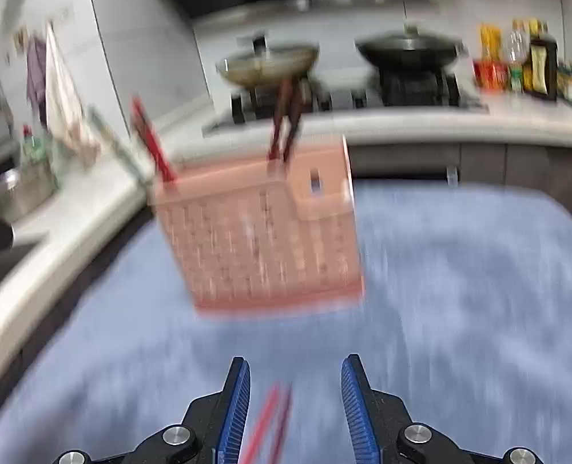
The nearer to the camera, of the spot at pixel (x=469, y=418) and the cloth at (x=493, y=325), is the spot at pixel (x=469, y=418).
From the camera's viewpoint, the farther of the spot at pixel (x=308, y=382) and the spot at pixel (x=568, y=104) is the spot at pixel (x=568, y=104).
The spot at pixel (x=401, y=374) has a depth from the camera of 25 cm.
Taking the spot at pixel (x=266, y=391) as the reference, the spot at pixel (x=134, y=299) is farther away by 16 cm.
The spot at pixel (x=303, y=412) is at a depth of 24 cm.
